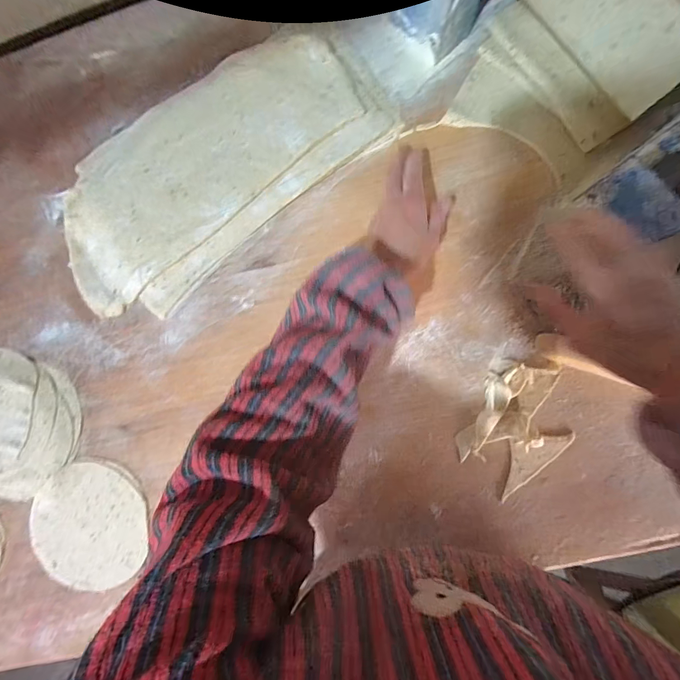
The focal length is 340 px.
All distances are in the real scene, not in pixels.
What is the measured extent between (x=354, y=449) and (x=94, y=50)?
610 millimetres

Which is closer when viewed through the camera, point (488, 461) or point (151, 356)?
point (488, 461)

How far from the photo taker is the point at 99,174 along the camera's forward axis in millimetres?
412

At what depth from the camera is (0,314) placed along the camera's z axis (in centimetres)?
45.3

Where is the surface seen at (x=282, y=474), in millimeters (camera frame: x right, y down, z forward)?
(-37, 88, 222)

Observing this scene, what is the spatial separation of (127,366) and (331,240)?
309 millimetres

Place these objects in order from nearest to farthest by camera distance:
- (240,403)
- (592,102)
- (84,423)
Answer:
(240,403)
(592,102)
(84,423)

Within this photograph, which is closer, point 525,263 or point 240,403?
point 240,403

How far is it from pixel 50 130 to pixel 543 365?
27.14 inches

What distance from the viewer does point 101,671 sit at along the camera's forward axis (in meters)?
0.151

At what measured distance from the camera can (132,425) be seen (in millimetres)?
437

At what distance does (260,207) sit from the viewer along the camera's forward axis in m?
0.403

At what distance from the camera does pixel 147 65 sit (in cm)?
43.6

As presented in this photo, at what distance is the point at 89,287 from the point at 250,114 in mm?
295

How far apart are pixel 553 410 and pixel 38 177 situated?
2.327ft

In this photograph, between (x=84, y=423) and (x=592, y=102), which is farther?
(x=84, y=423)

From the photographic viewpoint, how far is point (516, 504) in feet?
1.261

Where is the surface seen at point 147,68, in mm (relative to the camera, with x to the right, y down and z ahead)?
(-250, -353, 436)

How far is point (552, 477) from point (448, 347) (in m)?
0.182

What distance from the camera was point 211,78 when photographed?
402mm

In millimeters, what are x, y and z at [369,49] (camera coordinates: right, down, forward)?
(36, -350, 405)

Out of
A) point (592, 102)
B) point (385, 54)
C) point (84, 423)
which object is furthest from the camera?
point (84, 423)

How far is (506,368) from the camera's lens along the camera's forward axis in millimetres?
386
